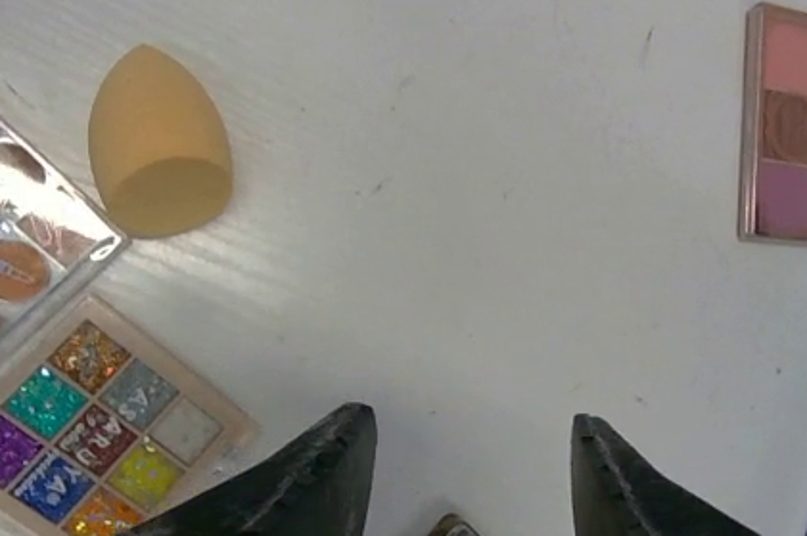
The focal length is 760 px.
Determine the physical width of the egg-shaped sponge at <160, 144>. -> The estimated width of the egg-shaped sponge at <160, 144> is 3.9 cm.
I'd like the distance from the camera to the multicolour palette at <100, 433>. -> The camera is separated from the multicolour palette at <100, 433> by 24.1 cm.
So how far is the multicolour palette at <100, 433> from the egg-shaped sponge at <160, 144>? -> The Euclidean distance from the multicolour palette at <100, 433> to the egg-shaped sponge at <160, 144> measures 9.6 cm.
